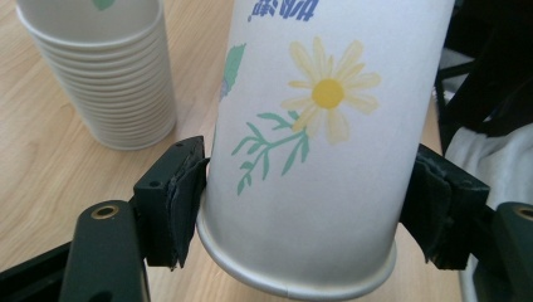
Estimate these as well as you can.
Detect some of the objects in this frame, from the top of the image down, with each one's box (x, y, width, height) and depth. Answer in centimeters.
stack of paper cups: [18, 0, 158, 150], 14.8 cm
stack of paper cups: [197, 0, 257, 301], 7.5 cm
white cloth: [445, 125, 88, 177], 25.7 cm

